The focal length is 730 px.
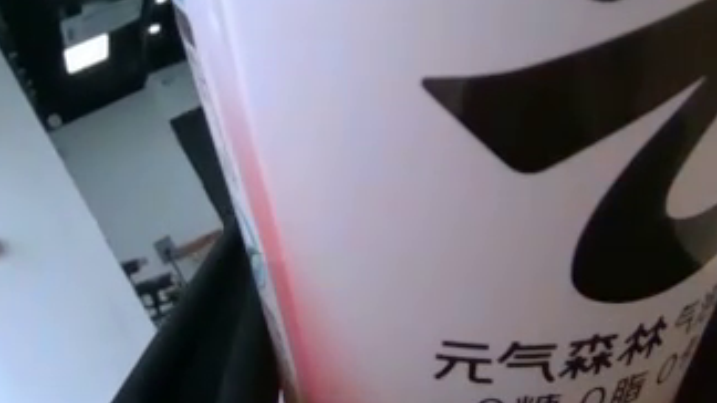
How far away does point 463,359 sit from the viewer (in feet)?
0.23

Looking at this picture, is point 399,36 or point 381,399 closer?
point 399,36

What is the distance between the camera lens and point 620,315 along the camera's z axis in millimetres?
68

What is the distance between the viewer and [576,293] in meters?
0.07

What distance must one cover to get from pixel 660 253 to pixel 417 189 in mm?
24

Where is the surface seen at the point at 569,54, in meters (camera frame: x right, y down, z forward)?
(0.015, -0.011, 0.052)

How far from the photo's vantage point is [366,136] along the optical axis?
0.06 meters

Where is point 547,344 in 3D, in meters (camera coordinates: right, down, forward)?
(0.019, 0.014, 0.069)

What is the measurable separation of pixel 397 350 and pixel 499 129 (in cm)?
2.7

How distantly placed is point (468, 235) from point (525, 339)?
1.4 cm

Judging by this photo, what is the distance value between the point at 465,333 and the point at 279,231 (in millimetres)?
20

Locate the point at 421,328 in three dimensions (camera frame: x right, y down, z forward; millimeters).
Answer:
(6, 12, 69)

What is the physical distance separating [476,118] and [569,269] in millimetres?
18

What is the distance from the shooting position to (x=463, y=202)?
60 millimetres

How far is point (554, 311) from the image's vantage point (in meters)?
0.07

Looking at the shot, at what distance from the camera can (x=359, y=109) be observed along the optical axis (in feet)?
0.19

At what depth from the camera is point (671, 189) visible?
61mm

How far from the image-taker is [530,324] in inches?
2.65
